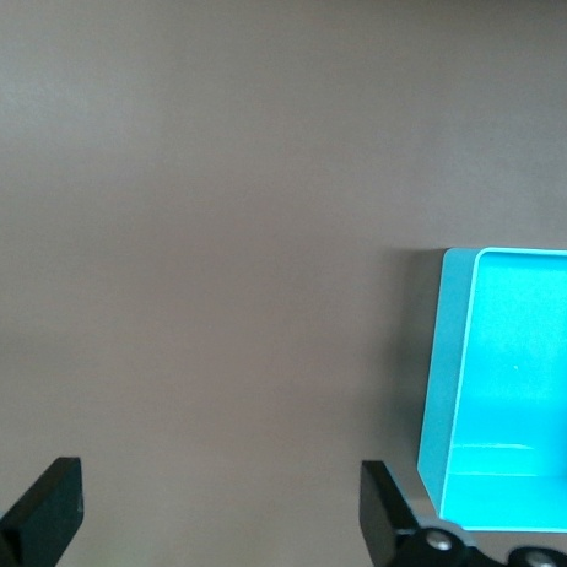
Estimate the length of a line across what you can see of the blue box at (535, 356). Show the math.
Actual size: about 32.5 cm
Edges: (531, 531), (539, 251)
Apparent size = sqrt((539 - 531)^2 + (531 - 251)^2) = 280 px
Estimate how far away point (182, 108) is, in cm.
52.9
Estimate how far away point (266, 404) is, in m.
0.604
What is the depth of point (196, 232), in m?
0.558
